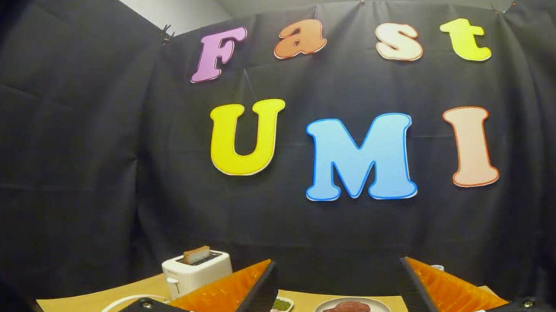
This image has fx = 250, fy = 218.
Input: How far does the camera sit from pixel [468, 154]? I need it in centimeters. Answer in JSON.
Output: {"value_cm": 61.5}
Input: Measure how far pixel [468, 154] and pixel [535, 181] are from each other. I need it in centimeters. Answer in JSON.
Output: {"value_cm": 27.9}
Input: Depth-wise, pixel [129, 149] or pixel [247, 170]: which comes first? Answer in JSON.
Output: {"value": "pixel [247, 170]"}
